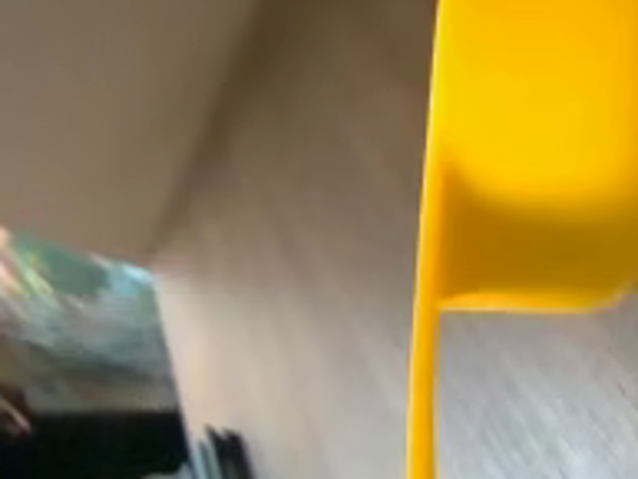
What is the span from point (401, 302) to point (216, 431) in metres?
0.220

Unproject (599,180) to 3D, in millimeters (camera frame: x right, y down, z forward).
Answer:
(33, -7, 122)

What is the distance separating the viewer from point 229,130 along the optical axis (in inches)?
37.57

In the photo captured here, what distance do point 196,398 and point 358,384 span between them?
0.266 m

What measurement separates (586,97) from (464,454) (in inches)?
15.55

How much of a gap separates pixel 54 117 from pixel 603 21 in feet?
3.039

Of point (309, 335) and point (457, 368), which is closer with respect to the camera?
point (457, 368)

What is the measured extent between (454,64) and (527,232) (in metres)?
0.021

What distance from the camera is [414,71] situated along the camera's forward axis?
65.7 centimetres

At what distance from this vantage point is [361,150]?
0.695 metres

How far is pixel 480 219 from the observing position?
0.123m

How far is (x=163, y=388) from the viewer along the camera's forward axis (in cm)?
307.9

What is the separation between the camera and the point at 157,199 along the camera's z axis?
106.3cm

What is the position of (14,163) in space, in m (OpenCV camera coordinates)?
(-0.273, -0.069, 1.017)

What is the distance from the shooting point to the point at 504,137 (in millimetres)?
121

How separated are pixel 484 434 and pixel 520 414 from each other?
28 mm

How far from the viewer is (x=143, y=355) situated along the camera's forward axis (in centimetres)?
304.6

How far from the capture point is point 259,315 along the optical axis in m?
0.770

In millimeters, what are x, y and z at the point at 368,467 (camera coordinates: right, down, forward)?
(28, 122, 574)

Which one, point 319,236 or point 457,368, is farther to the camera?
point 319,236
